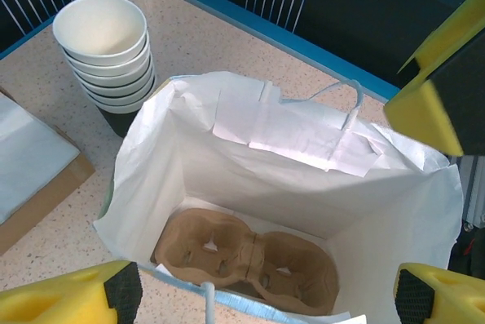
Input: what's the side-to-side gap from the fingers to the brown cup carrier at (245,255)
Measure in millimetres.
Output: 23 left
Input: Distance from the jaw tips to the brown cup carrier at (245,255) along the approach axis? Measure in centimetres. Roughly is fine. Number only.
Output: 22
